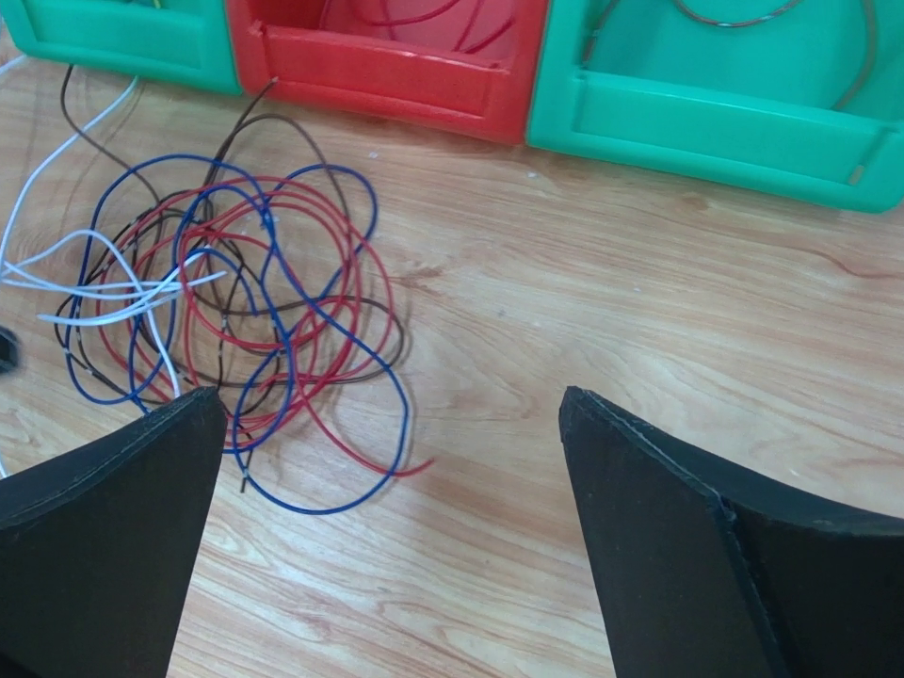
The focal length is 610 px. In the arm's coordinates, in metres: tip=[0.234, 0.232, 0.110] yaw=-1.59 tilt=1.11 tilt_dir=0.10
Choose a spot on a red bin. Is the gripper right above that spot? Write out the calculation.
Red bin: at (427, 62)
Spot straight below the gripper: (447, 430)
Error right in the picture ≈ 0.003 m
Error up in the picture ≈ 0.129 m
Picture right, in the arm's axes = (cos(yaw), sin(yaw)) = (cos(-1.59), sin(-1.59)) = (-0.019, -1.000)
Picture up, in the arm's axes = (-sin(yaw), cos(yaw)) = (1.000, -0.019)
Move = error right × picture right + error up × picture up = 0.003 × (-0.019, -1.000) + 0.129 × (1.000, -0.019) = (0.129, -0.005) m
Target = tip + move = (0.234, 0.232) + (0.129, -0.005) = (0.363, 0.227) m
Distance to move = √(0.129² + (-0.005)²) = 0.129 m
Lined up (within 0.02 m)? 0.129 ≥ 0.02, so no
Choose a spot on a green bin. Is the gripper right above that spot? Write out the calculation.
Green bin: at (699, 100)
Spot straight below the gripper: (447, 430)
Error right in the picture ≈ 0.091 m
Error up in the picture ≈ 0.100 m
Picture right, in the arm's axes = (cos(yaw), sin(yaw)) = (cos(-1.59), sin(-1.59)) = (-0.019, -1.000)
Picture up, in the arm's axes = (-sin(yaw), cos(yaw)) = (1.000, -0.019)
Move = error right × picture right + error up × picture up = 0.091 × (-0.019, -1.000) + 0.100 × (1.000, -0.019) = (0.098, -0.093) m
Target = tip + move = (0.234, 0.232) + (0.098, -0.093) = (0.332, 0.139) m
Distance to move = √(0.098² + (-0.093)²) = 0.135 m
Lined up (within 0.02 m)? 0.135 ≥ 0.02, so no
